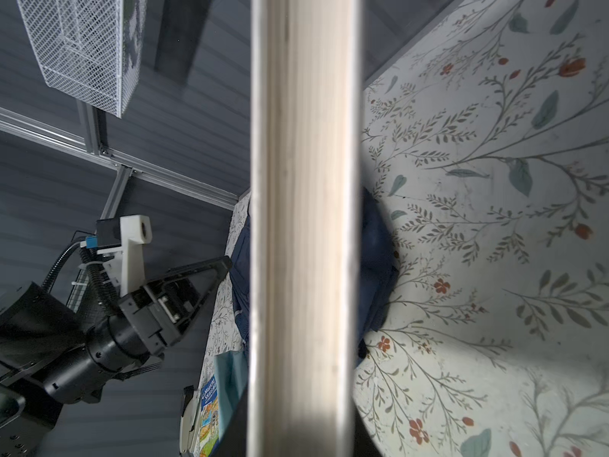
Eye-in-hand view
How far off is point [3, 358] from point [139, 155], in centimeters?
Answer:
73.4 centimeters.
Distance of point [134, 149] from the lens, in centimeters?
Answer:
78.1 centimeters.
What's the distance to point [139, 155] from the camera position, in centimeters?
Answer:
81.4 centimeters.
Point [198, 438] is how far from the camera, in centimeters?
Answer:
60.6 centimeters.
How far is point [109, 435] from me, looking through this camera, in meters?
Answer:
0.684 meters.
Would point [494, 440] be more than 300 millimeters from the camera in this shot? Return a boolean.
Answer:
False
